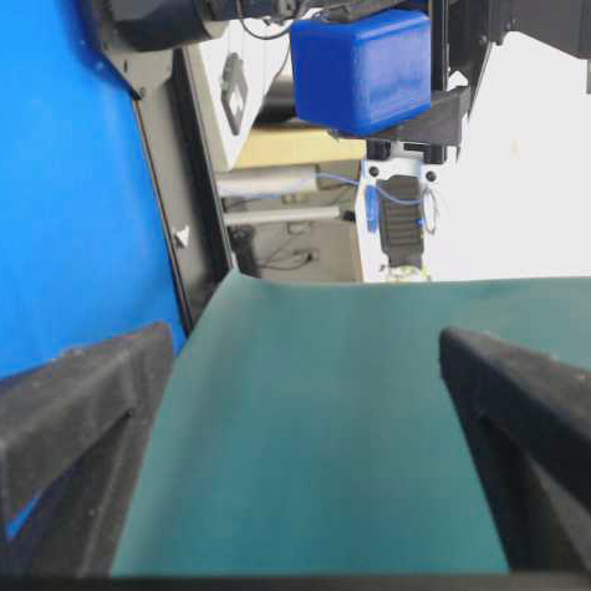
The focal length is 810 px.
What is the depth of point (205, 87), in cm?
116.5
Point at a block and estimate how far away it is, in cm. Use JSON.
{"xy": [362, 67], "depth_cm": 29.2}
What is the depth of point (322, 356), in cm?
86.6
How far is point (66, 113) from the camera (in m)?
0.642
